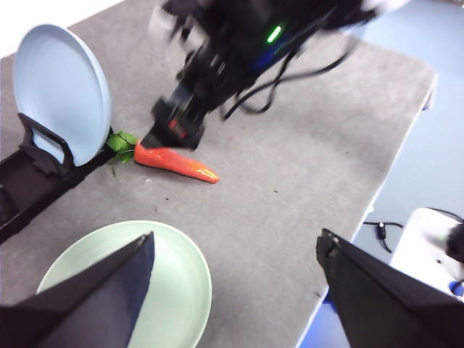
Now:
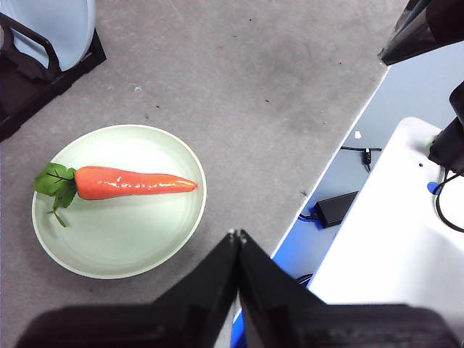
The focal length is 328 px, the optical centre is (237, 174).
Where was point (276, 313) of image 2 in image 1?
on the gripper
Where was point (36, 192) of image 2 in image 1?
hidden
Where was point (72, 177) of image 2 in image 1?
hidden
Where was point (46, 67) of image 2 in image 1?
[60, 162]
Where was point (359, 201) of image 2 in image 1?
hidden
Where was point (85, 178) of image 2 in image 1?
hidden
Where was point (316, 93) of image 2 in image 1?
[325, 183]
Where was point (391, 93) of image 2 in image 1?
[400, 165]
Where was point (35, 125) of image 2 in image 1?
[45, 220]
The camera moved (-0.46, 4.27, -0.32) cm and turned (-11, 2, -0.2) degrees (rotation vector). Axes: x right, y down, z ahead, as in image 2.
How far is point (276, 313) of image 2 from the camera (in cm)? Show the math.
In image 1: it moves with the camera, so can't triangulate
Estimated depth ≈ 6.5 cm
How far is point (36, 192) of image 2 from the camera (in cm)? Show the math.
In image 1: hidden, so can't triangulate
Estimated depth ≈ 38.5 cm
